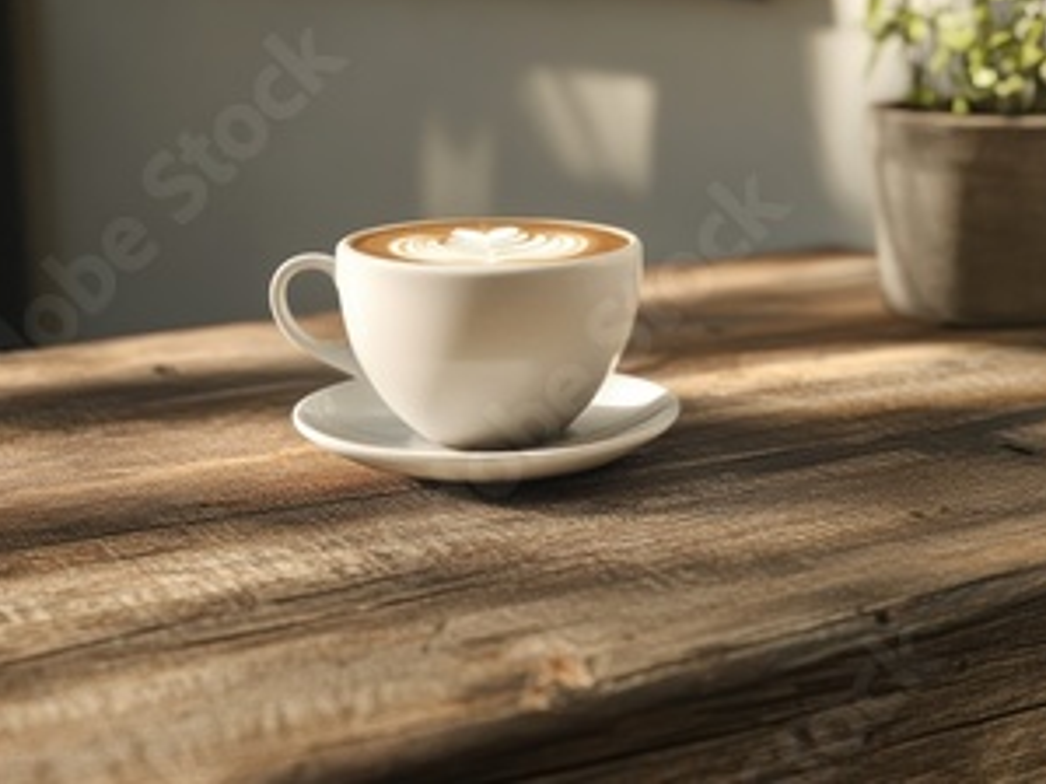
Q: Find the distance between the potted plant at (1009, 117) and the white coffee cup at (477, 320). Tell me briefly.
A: Roughly 1.3 feet in a straight line.
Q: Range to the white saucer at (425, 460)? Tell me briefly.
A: Roughly 3.9 feet from the viewpoint.
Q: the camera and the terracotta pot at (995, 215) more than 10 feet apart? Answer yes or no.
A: No.
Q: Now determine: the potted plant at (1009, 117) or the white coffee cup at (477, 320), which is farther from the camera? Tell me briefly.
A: The potted plant is further.
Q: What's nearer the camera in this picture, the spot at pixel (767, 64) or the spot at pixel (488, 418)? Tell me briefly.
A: The spot at pixel (488, 418) is closest.
